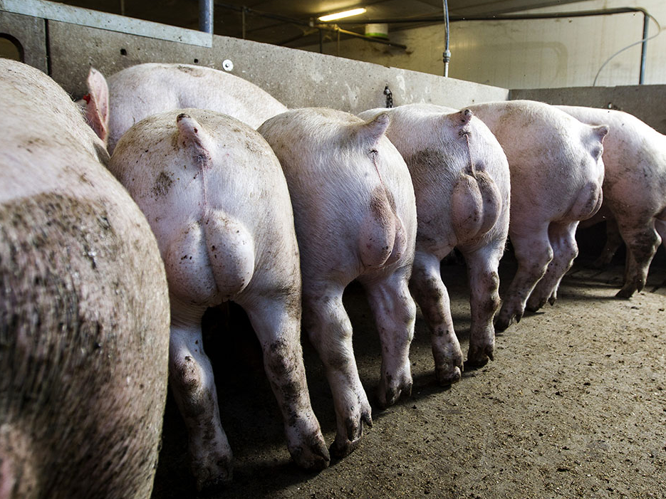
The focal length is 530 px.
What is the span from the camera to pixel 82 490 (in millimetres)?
810

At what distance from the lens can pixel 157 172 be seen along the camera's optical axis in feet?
4.93

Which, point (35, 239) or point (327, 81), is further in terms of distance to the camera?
point (327, 81)

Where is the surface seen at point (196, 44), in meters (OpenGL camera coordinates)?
(-0.80, 1.21, -3.17)

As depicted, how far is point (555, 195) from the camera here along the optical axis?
9.84 feet

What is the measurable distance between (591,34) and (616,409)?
8.09m

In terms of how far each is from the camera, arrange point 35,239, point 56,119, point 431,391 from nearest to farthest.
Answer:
point 35,239 → point 56,119 → point 431,391

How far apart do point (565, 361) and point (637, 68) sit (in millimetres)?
7242

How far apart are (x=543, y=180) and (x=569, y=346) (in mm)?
980

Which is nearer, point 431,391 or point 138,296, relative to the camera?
point 138,296

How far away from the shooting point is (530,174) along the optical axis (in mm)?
2995

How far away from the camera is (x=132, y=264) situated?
89 cm

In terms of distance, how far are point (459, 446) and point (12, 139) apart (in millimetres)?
1808

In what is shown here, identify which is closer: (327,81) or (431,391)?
(431,391)

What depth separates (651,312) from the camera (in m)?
3.76

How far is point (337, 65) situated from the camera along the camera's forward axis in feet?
12.9

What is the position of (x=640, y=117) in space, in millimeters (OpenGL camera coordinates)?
(2969, 1278, -5111)

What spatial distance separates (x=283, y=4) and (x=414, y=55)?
274cm

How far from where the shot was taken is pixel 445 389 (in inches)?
98.7

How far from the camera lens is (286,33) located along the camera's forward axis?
37.5 ft

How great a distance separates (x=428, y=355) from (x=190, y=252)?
179 centimetres

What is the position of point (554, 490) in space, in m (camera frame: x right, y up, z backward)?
(0.75, -0.81, -1.79)

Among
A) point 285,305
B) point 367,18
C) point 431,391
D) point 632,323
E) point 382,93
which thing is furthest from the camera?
point 367,18
